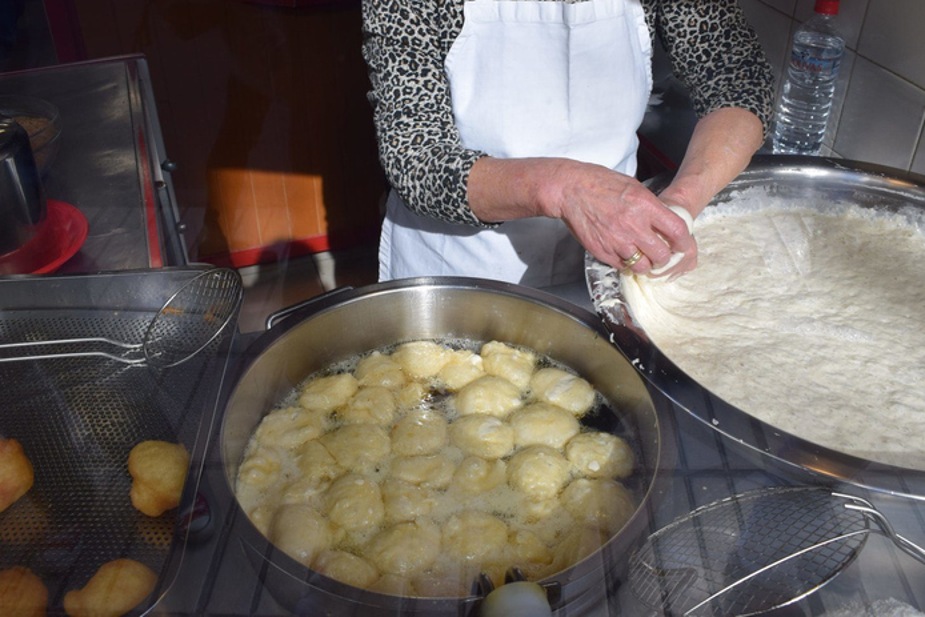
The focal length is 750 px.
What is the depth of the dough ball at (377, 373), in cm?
106.6
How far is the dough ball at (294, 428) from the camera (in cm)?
97.3
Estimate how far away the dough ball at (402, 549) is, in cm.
80.9
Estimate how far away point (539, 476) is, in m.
0.919
